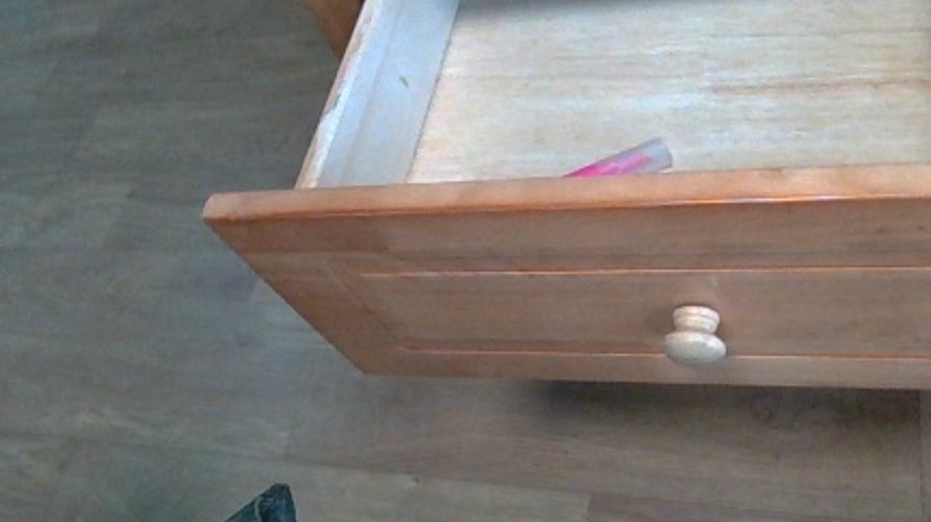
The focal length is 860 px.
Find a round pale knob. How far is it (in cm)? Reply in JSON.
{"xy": [694, 346], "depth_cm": 33.4}
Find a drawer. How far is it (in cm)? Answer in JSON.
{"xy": [903, 55], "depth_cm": 42.0}
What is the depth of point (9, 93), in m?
1.17
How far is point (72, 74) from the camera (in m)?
1.15
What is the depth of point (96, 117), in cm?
108.7
